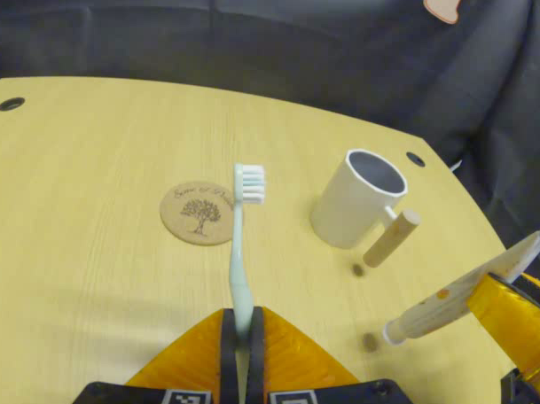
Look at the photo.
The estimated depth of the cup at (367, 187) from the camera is 0.278 metres.
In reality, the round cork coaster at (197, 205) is 0.089 metres wide.
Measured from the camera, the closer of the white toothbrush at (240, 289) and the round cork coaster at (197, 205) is the white toothbrush.
